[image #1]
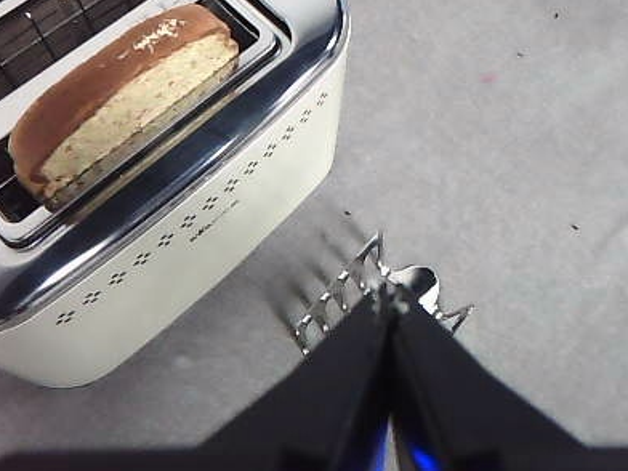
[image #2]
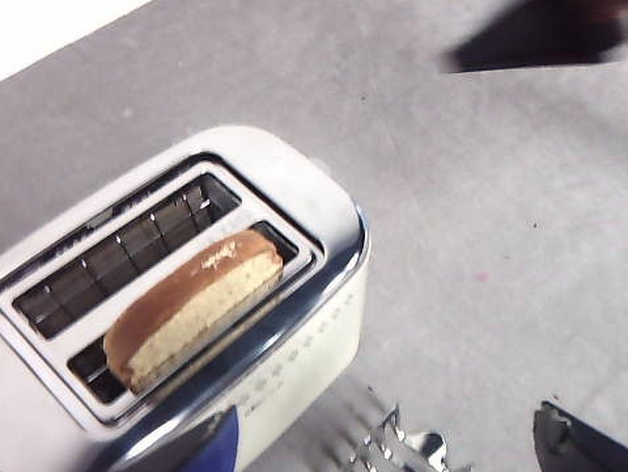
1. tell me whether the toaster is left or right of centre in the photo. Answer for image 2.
Left
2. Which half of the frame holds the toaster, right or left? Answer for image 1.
Left
